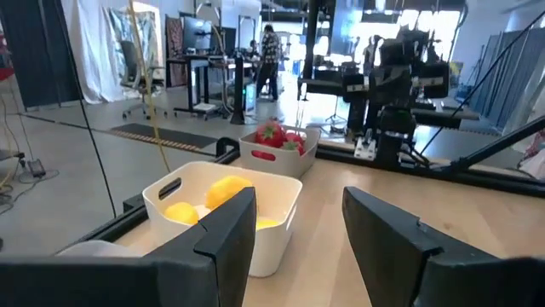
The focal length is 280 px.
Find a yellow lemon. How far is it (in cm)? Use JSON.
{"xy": [227, 187], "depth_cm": 37.5}
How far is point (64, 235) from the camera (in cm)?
163.6
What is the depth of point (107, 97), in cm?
464.3
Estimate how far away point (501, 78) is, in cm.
405.9
